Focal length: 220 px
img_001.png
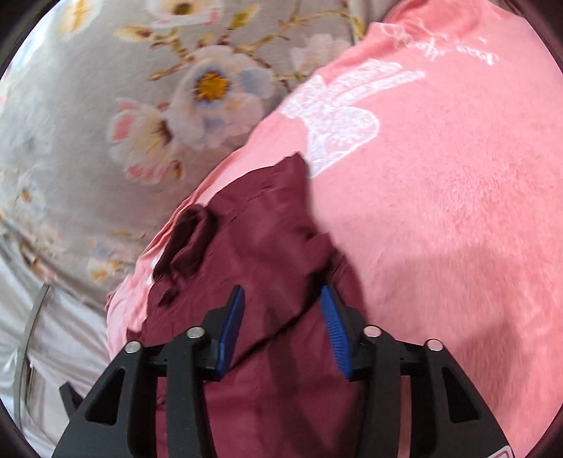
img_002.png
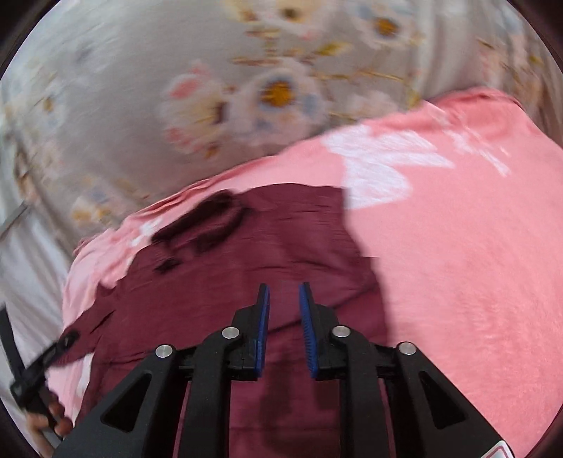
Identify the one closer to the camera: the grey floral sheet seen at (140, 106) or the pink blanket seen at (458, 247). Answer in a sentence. The pink blanket is closest.
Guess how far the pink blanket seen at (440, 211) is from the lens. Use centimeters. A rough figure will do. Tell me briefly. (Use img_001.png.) Around 11 cm.
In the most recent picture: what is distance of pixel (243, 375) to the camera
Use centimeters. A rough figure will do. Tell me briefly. Depth: 6 cm.
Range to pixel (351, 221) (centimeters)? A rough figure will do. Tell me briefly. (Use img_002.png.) About 25 cm.
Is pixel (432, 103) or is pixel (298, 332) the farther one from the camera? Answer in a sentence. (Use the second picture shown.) Pixel (432, 103) is deeper.
